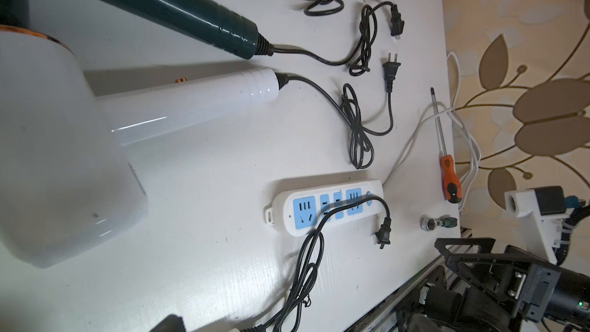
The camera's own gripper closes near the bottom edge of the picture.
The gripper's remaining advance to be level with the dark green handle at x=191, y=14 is 18 cm.
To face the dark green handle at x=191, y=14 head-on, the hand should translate 9 cm left and 13 cm up.
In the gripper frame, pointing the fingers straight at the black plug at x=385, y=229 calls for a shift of 15 cm right and 13 cm down.
